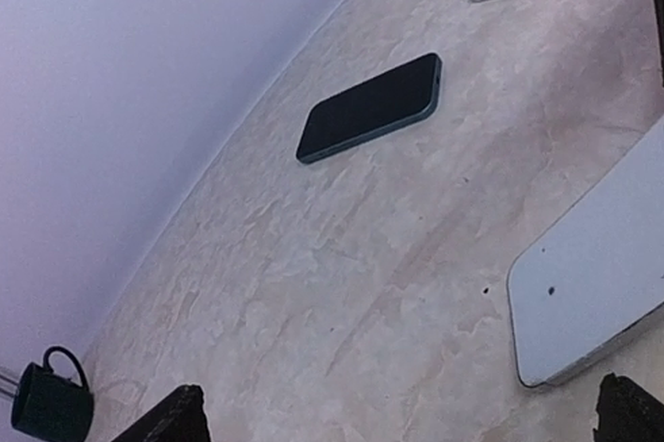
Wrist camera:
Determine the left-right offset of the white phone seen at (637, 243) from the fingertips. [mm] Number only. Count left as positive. -87
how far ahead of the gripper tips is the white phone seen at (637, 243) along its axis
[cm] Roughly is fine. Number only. 7
